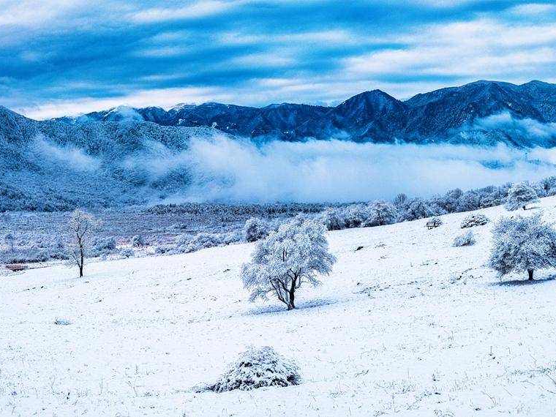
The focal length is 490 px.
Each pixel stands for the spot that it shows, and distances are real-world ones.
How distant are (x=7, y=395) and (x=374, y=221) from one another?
5810 centimetres

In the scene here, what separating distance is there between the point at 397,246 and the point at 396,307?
2092cm

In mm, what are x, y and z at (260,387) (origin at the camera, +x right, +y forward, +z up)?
(-501, 14361, -5258)

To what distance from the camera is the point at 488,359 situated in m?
15.4

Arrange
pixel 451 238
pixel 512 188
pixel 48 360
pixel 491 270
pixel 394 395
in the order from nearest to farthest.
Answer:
pixel 394 395 < pixel 48 360 < pixel 491 270 < pixel 451 238 < pixel 512 188

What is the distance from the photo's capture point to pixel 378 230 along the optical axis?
61078mm

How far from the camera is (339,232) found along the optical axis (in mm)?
65307

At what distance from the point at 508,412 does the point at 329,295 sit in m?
25.2

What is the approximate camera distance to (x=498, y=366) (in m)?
14.5

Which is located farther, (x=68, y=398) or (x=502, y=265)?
(x=502, y=265)

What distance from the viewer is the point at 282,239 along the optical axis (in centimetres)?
3294

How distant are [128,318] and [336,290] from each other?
14830 millimetres

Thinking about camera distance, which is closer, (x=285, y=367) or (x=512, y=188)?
(x=285, y=367)

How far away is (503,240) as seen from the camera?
27.7 metres

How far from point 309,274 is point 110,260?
50336 mm

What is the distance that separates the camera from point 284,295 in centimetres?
3399

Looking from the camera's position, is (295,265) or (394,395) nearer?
(394,395)

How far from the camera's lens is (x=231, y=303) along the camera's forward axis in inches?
1420

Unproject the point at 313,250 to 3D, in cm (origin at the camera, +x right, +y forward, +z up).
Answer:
(229, 3140, -272)

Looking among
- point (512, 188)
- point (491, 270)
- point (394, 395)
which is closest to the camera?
point (394, 395)

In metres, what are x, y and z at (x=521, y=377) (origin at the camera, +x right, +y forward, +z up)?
(6.16, 12.23, -4.26)

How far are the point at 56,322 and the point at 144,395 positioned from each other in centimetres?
1974

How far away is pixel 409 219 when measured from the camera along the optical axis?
77.5 metres
